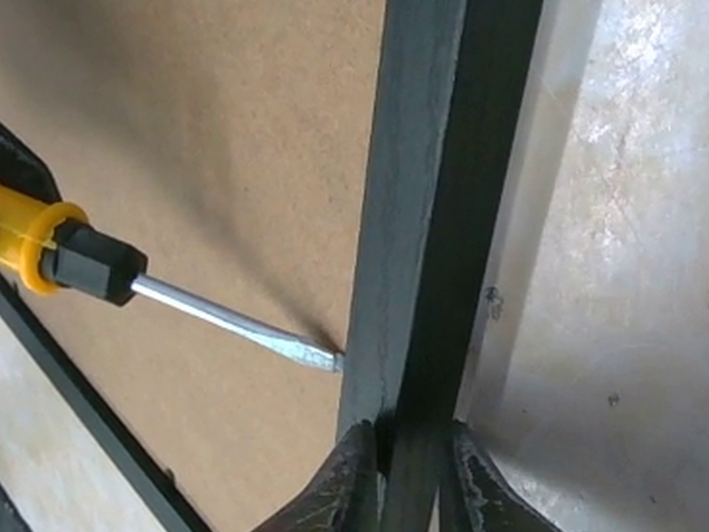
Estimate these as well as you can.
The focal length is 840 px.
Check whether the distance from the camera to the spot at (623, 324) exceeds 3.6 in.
Yes
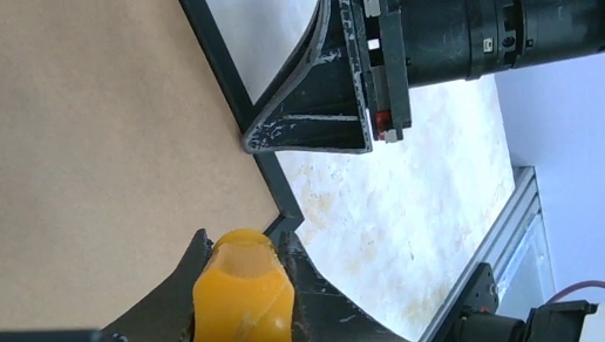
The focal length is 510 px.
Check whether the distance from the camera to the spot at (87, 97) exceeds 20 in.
No
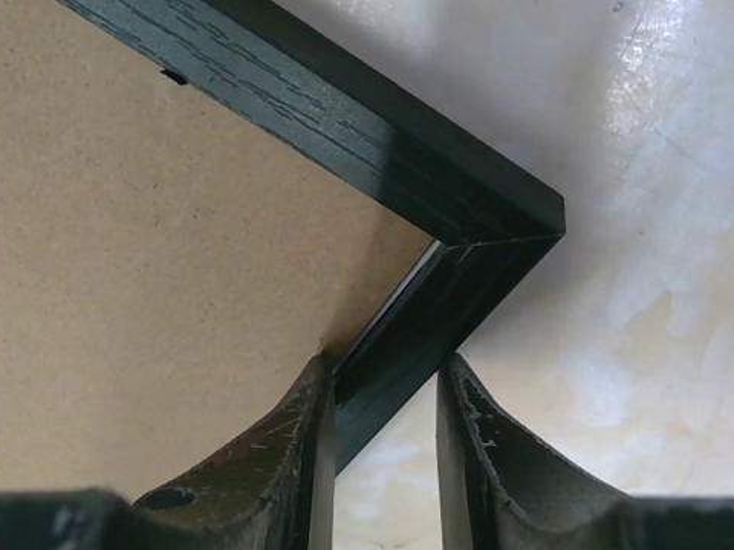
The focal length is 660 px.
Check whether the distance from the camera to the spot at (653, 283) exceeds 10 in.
No
